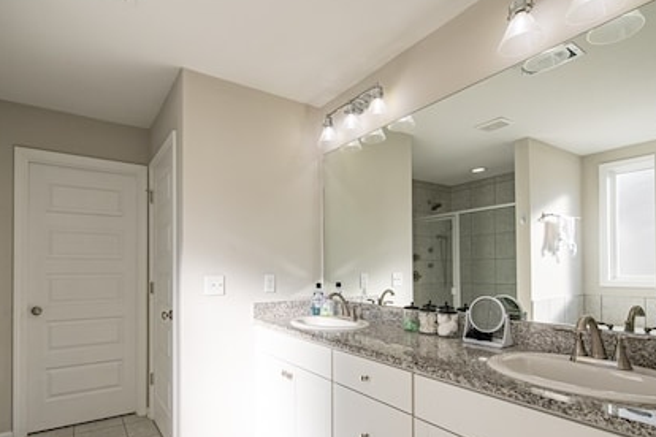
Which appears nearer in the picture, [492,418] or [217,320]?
[492,418]

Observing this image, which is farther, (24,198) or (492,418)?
(24,198)

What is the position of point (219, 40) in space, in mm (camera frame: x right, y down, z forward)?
(-592, -917, 1954)

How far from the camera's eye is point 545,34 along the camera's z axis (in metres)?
1.51

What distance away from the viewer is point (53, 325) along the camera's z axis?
2411 millimetres

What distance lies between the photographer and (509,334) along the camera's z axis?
4.93ft

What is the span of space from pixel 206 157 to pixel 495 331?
5.91ft

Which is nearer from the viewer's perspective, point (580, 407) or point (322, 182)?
point (580, 407)

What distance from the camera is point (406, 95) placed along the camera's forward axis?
206 centimetres

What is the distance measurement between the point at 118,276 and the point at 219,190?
4.47 feet

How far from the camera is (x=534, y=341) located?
1470 mm

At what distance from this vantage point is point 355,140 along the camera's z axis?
2.38m

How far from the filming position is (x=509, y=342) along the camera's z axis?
1493 mm

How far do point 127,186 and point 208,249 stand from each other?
1.32 m

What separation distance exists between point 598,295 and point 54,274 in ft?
10.8

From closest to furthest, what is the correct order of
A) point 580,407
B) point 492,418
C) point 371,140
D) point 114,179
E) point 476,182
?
point 580,407, point 492,418, point 476,182, point 371,140, point 114,179

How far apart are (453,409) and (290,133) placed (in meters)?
2.02

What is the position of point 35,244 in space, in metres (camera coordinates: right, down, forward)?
(-2.19, 0.20, 2.43)

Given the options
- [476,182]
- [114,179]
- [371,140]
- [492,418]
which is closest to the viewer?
[492,418]

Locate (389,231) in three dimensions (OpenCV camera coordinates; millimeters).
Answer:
(357, 106, 2227)

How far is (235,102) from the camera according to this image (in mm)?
2326

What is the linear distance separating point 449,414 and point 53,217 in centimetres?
294

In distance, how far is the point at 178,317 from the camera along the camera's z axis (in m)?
1.97
